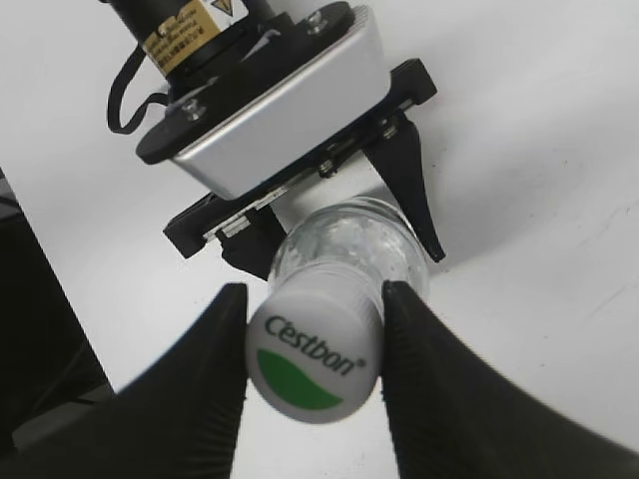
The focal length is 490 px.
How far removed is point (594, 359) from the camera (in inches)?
10.38

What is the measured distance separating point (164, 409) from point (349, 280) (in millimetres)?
53

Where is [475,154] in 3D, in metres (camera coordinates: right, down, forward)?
(0.084, -0.036, 0.267)

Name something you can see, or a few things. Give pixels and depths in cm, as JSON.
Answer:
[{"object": "cap", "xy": [315, 364], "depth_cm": 10.2}]

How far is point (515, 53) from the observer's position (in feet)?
0.848

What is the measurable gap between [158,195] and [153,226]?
0.065 ft

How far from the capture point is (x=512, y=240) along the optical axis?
267 mm

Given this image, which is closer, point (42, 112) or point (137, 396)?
point (137, 396)

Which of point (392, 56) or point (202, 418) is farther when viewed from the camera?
point (392, 56)

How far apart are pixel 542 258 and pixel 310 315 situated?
0.203 m

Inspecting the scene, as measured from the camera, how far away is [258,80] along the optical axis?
14.2cm

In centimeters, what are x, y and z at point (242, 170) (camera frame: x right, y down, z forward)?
(-2.4, -1.6, 14.9)

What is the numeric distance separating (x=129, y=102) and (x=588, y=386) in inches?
12.17

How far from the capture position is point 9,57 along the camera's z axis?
12.37 inches

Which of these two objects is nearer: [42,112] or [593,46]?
[593,46]

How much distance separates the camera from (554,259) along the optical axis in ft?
0.864

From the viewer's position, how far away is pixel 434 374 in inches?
3.12

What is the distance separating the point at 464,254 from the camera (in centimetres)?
27.2
